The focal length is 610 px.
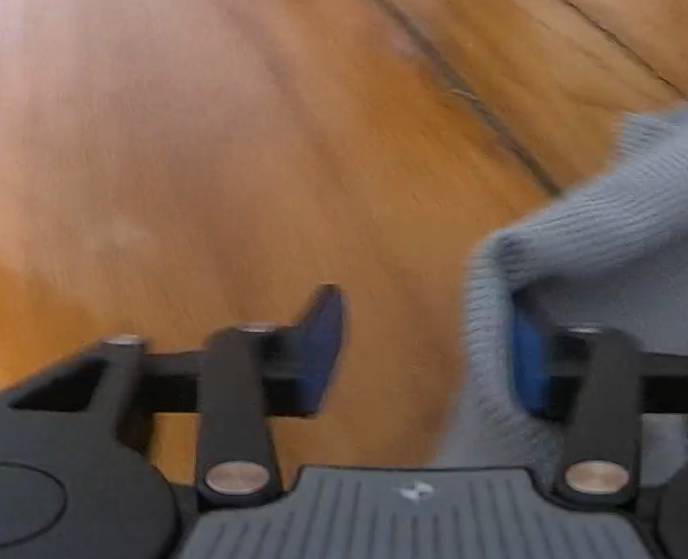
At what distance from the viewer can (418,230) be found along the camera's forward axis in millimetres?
222

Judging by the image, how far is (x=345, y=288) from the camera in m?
0.225

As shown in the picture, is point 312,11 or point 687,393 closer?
point 687,393

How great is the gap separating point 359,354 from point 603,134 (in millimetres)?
117

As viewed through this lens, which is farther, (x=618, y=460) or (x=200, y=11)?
(x=200, y=11)

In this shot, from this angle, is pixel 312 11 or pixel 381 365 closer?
pixel 381 365

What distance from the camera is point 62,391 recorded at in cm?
8.7

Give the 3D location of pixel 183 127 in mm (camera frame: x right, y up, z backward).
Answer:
(-84, 76, -304)

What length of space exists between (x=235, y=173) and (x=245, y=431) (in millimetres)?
211

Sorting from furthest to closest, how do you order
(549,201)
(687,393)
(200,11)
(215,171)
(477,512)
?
(200,11) → (215,171) → (549,201) → (687,393) → (477,512)

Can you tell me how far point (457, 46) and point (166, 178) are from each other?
0.154 metres

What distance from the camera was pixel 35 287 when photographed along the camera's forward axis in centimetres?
30.5

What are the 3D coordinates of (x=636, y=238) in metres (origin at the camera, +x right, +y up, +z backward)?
(0.080, 0.009, -0.154)

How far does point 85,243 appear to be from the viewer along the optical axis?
30.1 centimetres

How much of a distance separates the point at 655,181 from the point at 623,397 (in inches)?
3.90

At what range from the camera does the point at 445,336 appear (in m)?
0.201

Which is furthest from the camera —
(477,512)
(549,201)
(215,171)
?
(215,171)

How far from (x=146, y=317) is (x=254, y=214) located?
6.7cm

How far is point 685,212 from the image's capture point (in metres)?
0.153

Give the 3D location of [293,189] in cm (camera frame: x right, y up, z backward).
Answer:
(-2.1, 3.7, -25.5)

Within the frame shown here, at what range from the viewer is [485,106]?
0.231 meters

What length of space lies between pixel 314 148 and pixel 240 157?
4.0 centimetres

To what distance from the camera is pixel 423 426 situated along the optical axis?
0.628 ft
